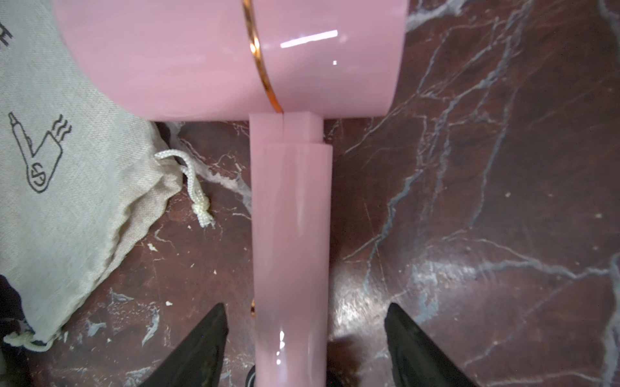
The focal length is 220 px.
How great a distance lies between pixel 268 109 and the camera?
7.8 centimetres

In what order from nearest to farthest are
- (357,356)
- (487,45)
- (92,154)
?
(487,45)
(357,356)
(92,154)

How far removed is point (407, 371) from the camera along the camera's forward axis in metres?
0.080

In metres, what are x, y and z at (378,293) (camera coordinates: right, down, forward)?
(0.042, 0.054, 0.122)

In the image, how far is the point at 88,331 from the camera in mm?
185

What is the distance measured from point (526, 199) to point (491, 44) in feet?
0.223

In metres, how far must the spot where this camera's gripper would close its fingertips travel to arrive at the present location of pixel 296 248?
0.032

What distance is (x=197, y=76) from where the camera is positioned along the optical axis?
7.2 cm

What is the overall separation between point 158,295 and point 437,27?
0.231 metres

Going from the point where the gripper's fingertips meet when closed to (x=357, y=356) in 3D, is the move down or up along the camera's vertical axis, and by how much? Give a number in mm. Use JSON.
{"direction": "down", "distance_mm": 42}

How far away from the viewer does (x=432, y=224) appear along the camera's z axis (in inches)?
4.39

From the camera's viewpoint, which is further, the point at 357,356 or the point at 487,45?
the point at 357,356

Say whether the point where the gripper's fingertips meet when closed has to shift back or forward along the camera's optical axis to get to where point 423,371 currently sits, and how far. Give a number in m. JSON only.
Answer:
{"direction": "back", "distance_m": 0.028}

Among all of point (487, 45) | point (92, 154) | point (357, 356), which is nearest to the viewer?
point (487, 45)

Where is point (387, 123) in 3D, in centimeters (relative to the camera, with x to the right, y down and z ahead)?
(4.2, -3.2, 11.1)

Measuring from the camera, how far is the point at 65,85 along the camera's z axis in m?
0.154

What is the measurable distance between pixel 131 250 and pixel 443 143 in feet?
0.705

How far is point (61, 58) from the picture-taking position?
6.09 inches

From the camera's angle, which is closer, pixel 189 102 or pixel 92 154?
pixel 189 102

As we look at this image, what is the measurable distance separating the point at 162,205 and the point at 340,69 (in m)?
0.136

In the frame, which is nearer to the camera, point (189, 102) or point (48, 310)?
point (189, 102)

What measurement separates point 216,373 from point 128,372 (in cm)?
16.2

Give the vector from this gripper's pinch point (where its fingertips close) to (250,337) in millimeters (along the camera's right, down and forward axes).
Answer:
(-37, 41, 51)

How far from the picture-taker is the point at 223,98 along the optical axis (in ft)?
0.252

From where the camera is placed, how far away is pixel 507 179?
0.102m

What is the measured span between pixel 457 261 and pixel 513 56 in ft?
0.299

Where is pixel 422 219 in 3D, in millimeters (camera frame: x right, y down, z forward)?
(61, 14, 112)
